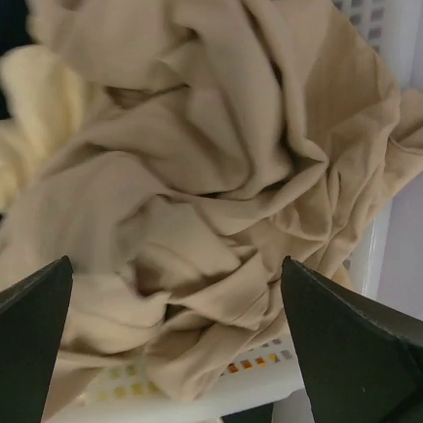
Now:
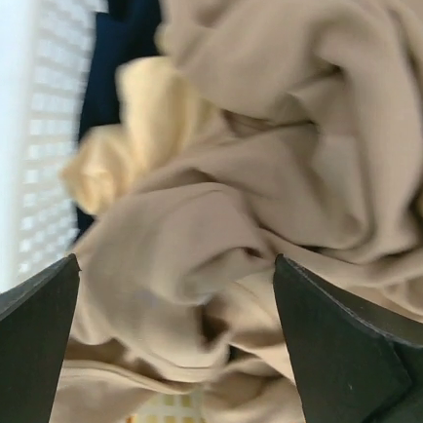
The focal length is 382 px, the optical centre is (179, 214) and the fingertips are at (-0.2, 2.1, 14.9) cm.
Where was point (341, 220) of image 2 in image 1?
[226, 166]
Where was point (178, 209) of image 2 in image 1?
[91, 180]
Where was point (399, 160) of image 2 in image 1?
[259, 102]
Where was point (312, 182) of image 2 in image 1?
[196, 138]
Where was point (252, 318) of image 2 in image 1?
[176, 273]
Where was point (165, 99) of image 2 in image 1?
[48, 85]
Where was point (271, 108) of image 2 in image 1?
[146, 77]
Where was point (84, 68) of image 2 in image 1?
out of view
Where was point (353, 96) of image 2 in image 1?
[210, 54]
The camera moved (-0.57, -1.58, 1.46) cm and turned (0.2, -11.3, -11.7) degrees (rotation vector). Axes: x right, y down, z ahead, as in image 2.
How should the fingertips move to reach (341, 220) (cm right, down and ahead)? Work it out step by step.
In image 1: (226, 166)
Lens distortion: small
Without the rotation = (226, 166) rotated by (-0.2, 11.3, 11.7) degrees = (314, 184)
Disparity in y = 184 - 220 = -36 px
Pixels from centre = 184 - 214 = -30 px
Depth = (focal length * move down - pixels from centre * move ahead) / disparity = (382 * (-1.58) - (-30) * 1.46) / (-36) = (-603.56 - (-43.8)) / (-36) = -559.76 / (-36) = 15.5 cm
Right of the camera = (x - centre x) * depth / focal length = (341 - 179) * 15.5 / 382 = 6.6 cm
Down from the camera = (y - centre y) * depth / focal length = (220 - 214) * 15.5 / 382 = 0.2 cm
From the fingertips = (right, down, depth) - fingertips = (6.6, 0.2, 15.5) - (-0.2, 2.1, 14.9) = (6.8, -1.9, 0.6) cm
Is that point where the fingertips would close? no
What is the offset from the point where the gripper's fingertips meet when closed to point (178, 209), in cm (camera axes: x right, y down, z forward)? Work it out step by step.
In image 1: (91, 180)
Lens distortion: small
Without the rotation = (91, 180) rotated by (-0.2, 11.3, 11.7) degrees = (176, 173)
Disparity in y = 173 - 209 = -36 px
Pixels from centre = 173 - 214 = -41 px
Depth = (focal length * move down - pixels from centre * move ahead) / disparity = (382 * (-1.58) - (-41) * 1.46) / (-36) = (-603.56 - (-59.86)) / (-36) = -543.7 / (-36) = 15.1 cm
Right of the camera = (x - centre x) * depth / focal length = (178 - 179) * 15.1 / 382 = 0.0 cm
Down from the camera = (y - centre y) * depth / focal length = (209 - 214) * 15.1 / 382 = -0.2 cm
From the fingertips = (right, down, depth) - fingertips = (0.0, -0.2, 15.1) - (-0.2, 2.1, 14.9) = (0.2, -2.3, 0.2) cm
Is that point where the fingertips would close? no
